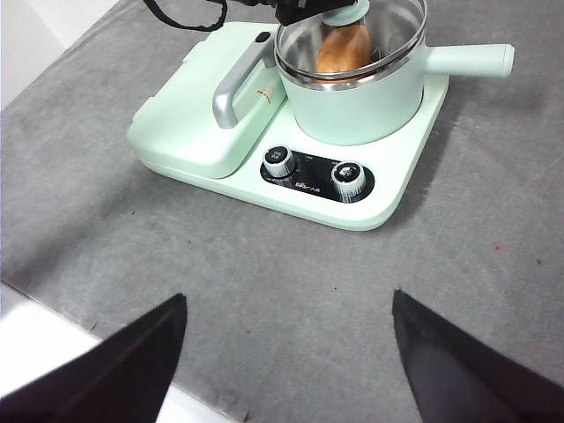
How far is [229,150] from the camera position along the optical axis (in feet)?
1.490

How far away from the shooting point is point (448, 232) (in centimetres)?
41.7

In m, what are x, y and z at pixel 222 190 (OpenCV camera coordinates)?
(-0.081, -0.024, 0.484)

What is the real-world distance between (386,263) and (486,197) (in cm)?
13.1

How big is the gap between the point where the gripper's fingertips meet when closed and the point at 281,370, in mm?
286

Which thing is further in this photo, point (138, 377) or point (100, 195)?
point (100, 195)

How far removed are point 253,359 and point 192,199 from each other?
0.236m

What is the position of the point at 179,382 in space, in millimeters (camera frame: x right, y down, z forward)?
(-110, 173, 401)

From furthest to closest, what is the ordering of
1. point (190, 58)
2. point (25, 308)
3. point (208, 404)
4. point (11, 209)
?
point (11, 209)
point (190, 58)
point (25, 308)
point (208, 404)

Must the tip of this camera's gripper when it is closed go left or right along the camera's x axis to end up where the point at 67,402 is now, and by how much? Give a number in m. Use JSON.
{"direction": "left", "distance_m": 0.040}

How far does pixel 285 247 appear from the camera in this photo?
0.457 metres

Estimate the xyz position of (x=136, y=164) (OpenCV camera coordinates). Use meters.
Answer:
(-0.233, -0.070, 0.608)

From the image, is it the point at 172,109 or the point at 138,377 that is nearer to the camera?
the point at 138,377

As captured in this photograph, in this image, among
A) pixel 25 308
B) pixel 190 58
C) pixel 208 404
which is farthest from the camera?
pixel 190 58

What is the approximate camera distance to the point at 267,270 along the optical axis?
445 millimetres

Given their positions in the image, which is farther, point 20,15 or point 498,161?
point 20,15

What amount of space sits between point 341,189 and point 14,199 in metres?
0.542

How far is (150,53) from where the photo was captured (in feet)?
2.582

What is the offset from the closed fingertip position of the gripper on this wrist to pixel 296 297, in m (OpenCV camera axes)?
(0.007, 0.062, 0.295)

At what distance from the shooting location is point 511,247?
0.392m

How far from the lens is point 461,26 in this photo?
593 millimetres

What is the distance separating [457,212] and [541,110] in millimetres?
175

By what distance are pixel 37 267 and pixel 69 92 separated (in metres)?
0.402

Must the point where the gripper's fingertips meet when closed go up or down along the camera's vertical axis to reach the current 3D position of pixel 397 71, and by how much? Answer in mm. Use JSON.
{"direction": "up", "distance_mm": 162}

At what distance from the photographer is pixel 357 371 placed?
14.31 inches

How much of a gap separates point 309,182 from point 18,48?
4.730ft

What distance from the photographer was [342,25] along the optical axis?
1.281 ft
